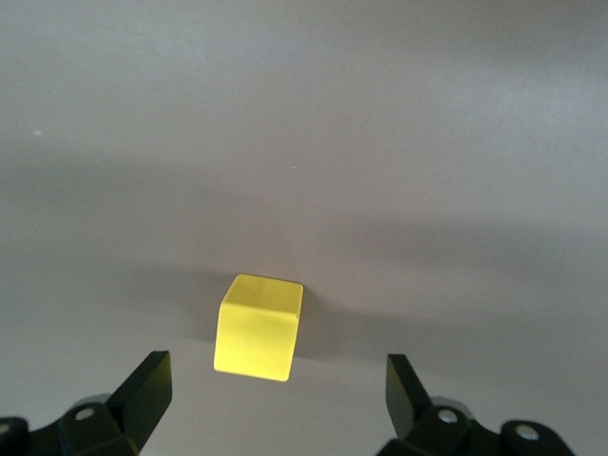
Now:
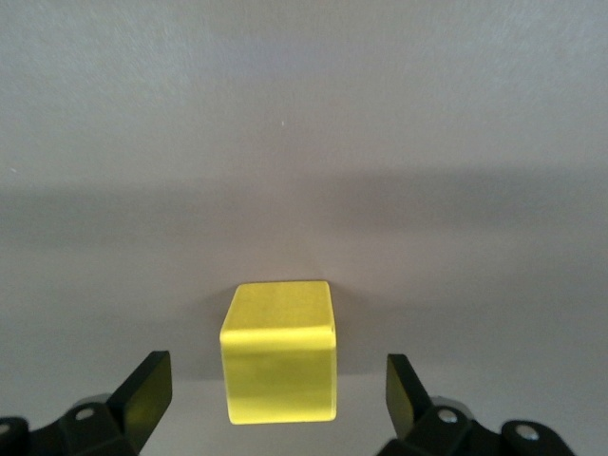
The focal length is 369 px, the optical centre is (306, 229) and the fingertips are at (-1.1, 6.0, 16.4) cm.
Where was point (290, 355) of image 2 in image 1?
[266, 328]
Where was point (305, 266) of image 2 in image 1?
[289, 271]
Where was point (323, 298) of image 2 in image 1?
[296, 296]
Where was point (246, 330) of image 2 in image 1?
[239, 305]
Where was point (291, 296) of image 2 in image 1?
[274, 290]
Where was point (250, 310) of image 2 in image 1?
[244, 292]
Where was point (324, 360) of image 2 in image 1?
[287, 337]
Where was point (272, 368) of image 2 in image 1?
[251, 334]
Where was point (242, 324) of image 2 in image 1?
[237, 301]
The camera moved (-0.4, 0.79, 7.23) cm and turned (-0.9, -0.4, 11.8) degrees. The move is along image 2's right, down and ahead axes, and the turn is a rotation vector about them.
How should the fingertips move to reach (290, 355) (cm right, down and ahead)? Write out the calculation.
Same point in image 1: (266, 328)
Lens distortion: small
With the camera's turn undone = (266, 328) rotated by (0.9, 0.4, -11.8) degrees = (289, 328)
Shift in y = 328 - 355 = -27 px
Pixels from centre = 328 - 229 = 99 px
Depth = (focal length * move down - pixels from centre * move ahead) / shift = (369 * 0.79 - 99 * 7.23) / (-27) = (291.51 - 715.77) / (-27) = -424.26 / (-27) = 15.7 cm
Right of the camera = (x - centre x) * depth / focal length = (290 - 306) * 15.7 / 369 = -0.7 cm
Down from the camera = (y - centre y) * depth / focal length = (355 - 229) * 15.7 / 369 = 5.4 cm
Offset = (right, down, depth) - fingertips = (-0.7, 5.4, 15.7) - (-1.1, 6.0, 16.4) = (0.4, -0.6, -0.7) cm
If I closed now, would that point be between the fingertips? yes
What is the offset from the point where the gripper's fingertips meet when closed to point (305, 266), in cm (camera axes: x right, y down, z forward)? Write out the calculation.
Same point in image 1: (289, 271)
Lens distortion: small
With the camera's turn undone = (289, 271) rotated by (0.9, 0.4, -11.8) degrees = (300, 267)
Shift in x = 300 - 305 = -5 px, too small to triangulate
Depth by eye: about 20.1 cm
Right of the camera = (x - centre x) * depth / focal length = (305 - 306) * 20.1 / 369 = -0.1 cm
Down from the camera = (y - centre y) * depth / focal length = (266 - 229) * 20.1 / 369 = 2.0 cm
Offset = (right, down, depth) - fingertips = (-0.1, 2.0, 20.1) - (-1.1, 6.0, 16.4) = (1.0, -4.0, 3.7) cm
If I closed now, would that point be between the fingertips? no
